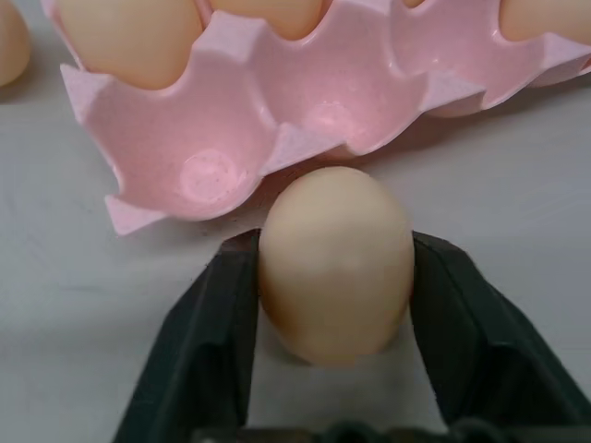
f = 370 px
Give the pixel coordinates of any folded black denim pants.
Not in frame.

